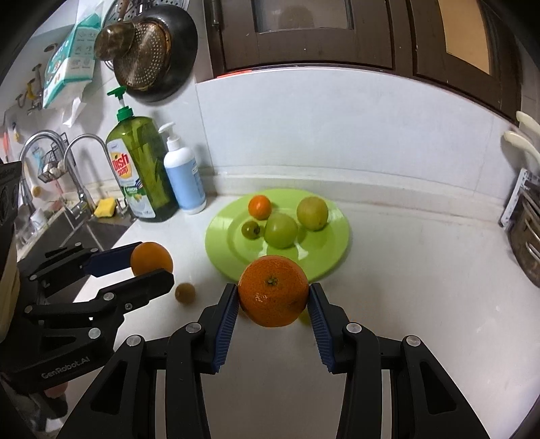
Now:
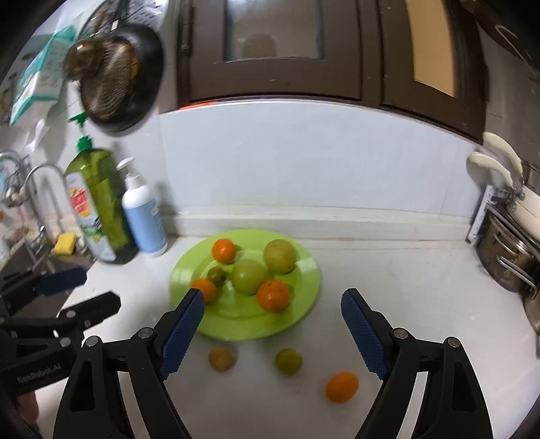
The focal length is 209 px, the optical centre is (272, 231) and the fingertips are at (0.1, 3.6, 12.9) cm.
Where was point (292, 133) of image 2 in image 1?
[326, 99]
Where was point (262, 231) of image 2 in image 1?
[298, 190]
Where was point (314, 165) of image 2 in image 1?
[349, 130]
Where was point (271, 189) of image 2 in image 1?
[307, 151]
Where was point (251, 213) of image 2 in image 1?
[288, 173]
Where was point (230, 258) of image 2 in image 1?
[265, 214]
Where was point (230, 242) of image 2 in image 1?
[265, 198]
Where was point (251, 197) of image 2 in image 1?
[288, 158]
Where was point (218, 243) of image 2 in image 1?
[254, 199]
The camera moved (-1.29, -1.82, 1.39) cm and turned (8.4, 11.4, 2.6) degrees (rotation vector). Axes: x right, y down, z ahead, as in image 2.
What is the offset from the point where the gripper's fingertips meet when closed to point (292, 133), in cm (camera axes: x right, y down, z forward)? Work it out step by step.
Match in image 1: (326, 99)
Lens distortion: too large to triangulate
Depth ~ 30.6 cm
Right of the camera ~ 3.2 cm
Down from the camera ~ -15.7 cm
From the fingertips = (right, down, depth) - fingertips = (3.2, -15.7, 30.6) - (0.1, 3.6, 12.9) = (3.1, -19.3, 17.7) cm
Would the fingertips close on that exact spot? no
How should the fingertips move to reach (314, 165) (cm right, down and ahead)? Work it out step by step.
Match in image 1: (349, 130)
Lens distortion: too large to triangulate
Depth ~ 33.4 cm
Right of the camera ~ 7.0 cm
Down from the camera ~ -11.2 cm
From the fingertips = (right, down, depth) - fingertips = (7.0, -11.2, 33.4) - (0.1, 3.6, 12.9) = (6.9, -14.8, 20.5) cm
Would the fingertips close on that exact spot? no
